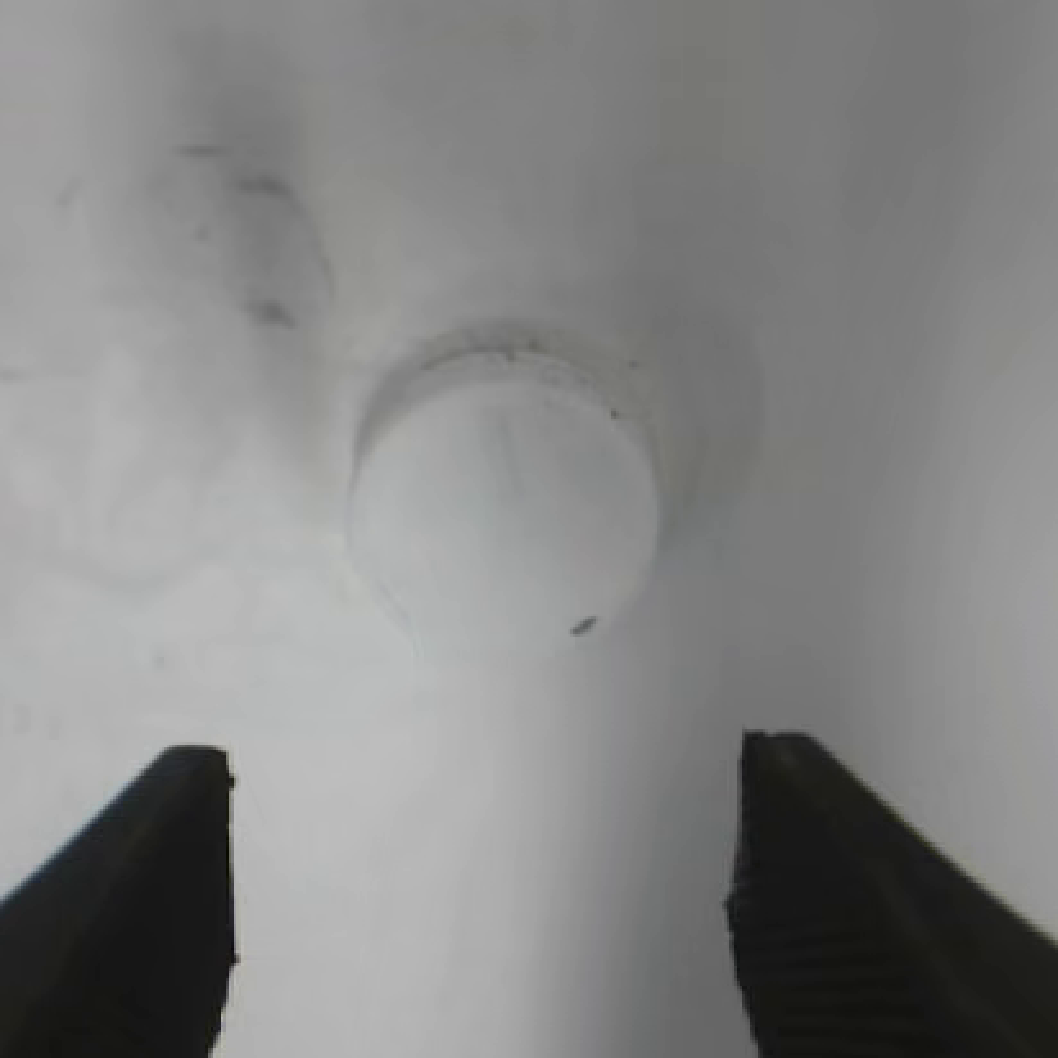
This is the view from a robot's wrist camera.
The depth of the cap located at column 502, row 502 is 16 cm.
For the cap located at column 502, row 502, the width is 4 cm.
